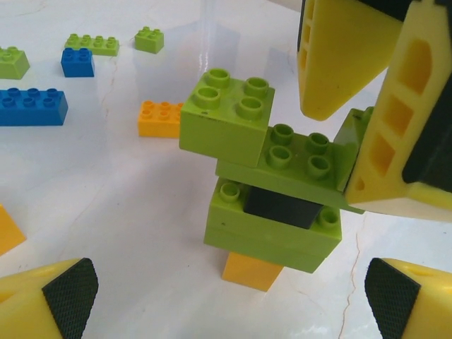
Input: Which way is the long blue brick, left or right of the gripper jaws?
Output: left
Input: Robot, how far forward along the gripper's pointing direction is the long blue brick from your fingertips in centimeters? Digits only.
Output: 17.8
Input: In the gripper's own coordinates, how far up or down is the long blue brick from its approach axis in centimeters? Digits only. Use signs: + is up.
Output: +1.5
